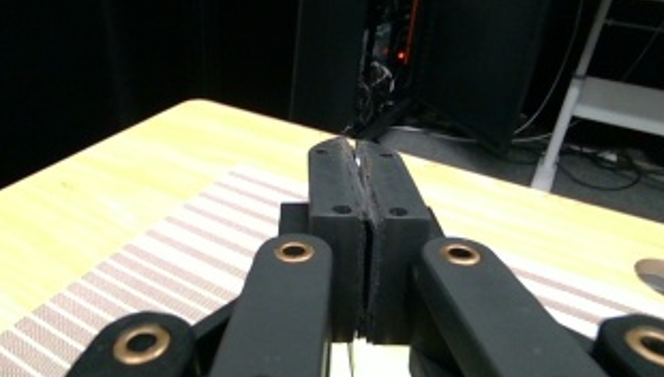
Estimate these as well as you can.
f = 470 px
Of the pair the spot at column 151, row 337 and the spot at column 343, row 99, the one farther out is the spot at column 343, row 99.
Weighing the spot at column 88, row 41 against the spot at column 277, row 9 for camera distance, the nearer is the spot at column 88, row 41.
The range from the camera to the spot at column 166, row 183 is 0.44 m.
